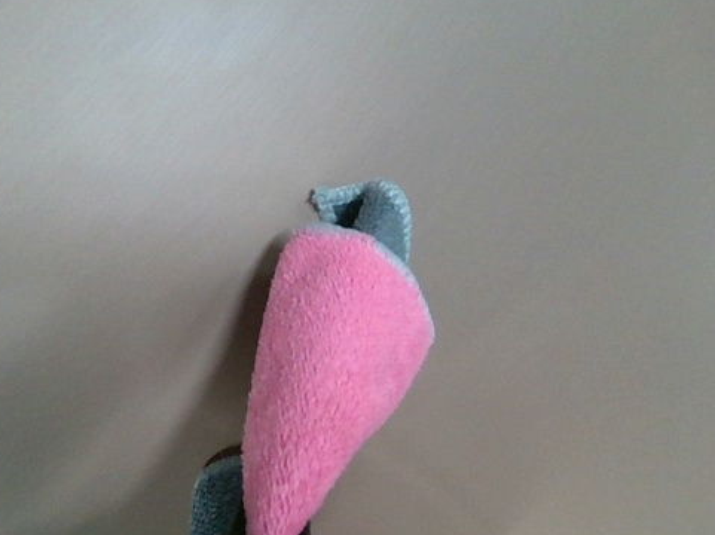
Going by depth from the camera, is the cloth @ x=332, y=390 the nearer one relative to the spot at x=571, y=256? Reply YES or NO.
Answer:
YES
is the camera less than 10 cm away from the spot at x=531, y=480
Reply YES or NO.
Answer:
NO
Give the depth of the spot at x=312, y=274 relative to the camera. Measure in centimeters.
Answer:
I'd estimate 15 cm.
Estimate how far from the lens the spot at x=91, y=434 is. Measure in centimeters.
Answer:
That's 17 cm.
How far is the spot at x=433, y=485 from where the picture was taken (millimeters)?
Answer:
Close to 216 mm.
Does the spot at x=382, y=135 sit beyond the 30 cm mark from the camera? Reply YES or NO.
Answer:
NO
